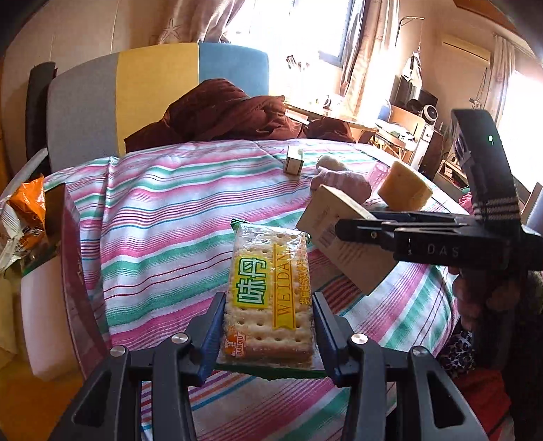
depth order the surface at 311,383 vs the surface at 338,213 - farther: surface at 338,213
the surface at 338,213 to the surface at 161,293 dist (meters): 0.162
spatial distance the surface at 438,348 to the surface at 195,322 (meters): 0.230
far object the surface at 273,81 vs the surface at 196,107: surface at 273,81
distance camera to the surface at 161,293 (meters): 0.149
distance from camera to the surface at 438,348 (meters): 0.141
